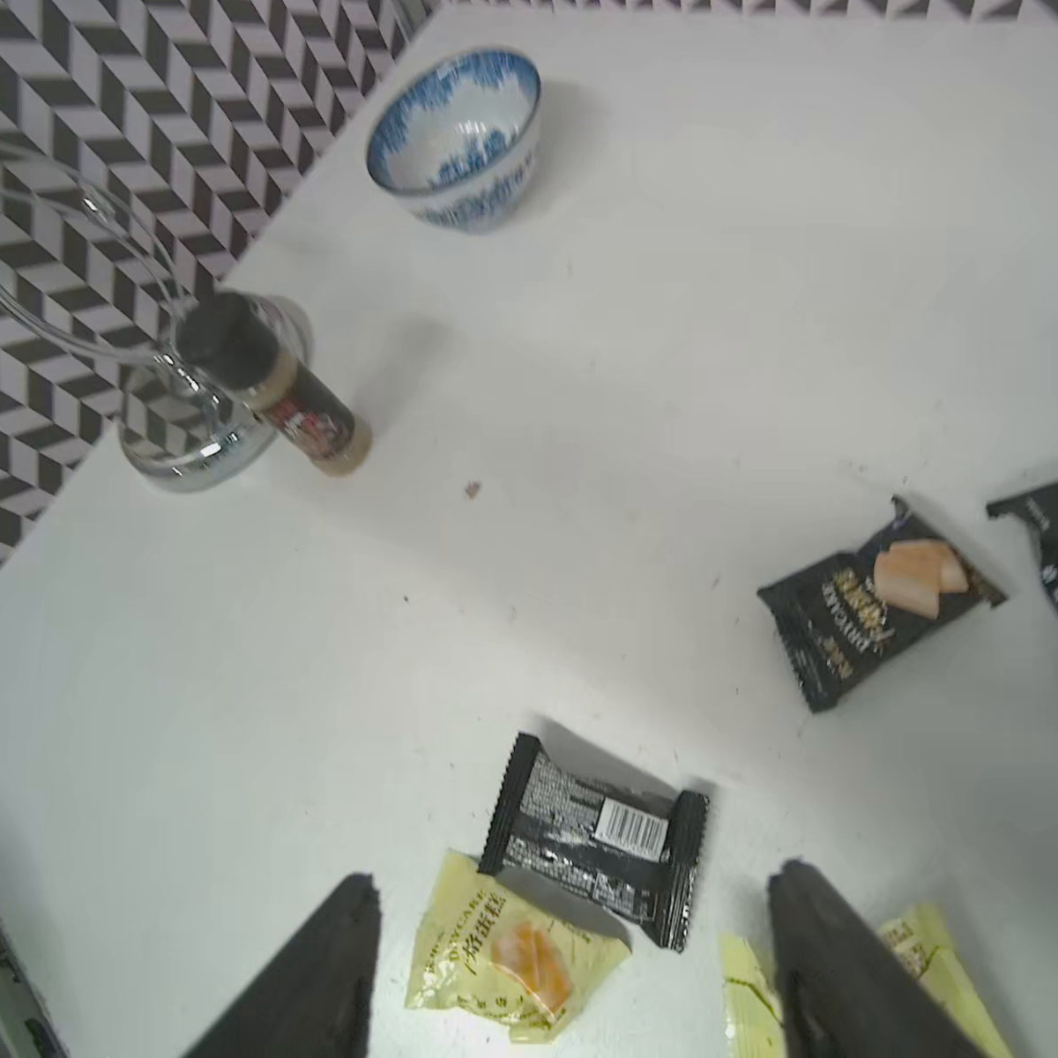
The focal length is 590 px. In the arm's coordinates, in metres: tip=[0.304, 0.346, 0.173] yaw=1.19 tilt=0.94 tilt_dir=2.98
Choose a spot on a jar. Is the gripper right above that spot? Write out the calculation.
Jar: pixel (271, 394)
Where the gripper would land: (657, 866)
Gap right in the image ≈ -0.185 m
Gap up in the image ≈ 0.216 m
Image right, in the arm's axes = (cos(yaw), sin(yaw)) = (cos(1.19), sin(1.19)) = (0.372, 0.928)
Image up, in the arm's axes = (-sin(yaw), cos(yaw)) = (-0.928, 0.372)
Move = gap right · image right + gap up · image up = -0.185 · (0.372, 0.928) + 0.216 · (-0.928, 0.372) = (-0.269, -0.091) m
Goal = tip + move = (0.304, 0.346) + (-0.269, -0.091) = (0.035, 0.255) m
Length of the move = √((-0.269)² + (-0.091)²) = 0.284 m
Lined up (within 0.02 m)? 0.284 ≥ 0.02, so no
